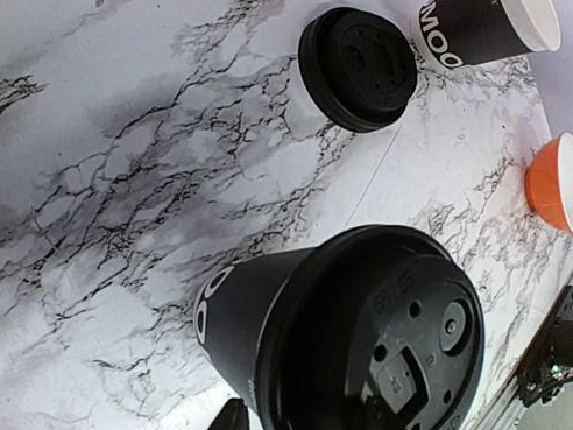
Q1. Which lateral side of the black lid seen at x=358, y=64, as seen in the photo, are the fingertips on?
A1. Left.

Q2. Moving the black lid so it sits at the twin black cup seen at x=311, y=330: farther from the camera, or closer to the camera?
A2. Closer.

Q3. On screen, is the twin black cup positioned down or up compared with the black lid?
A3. Down.

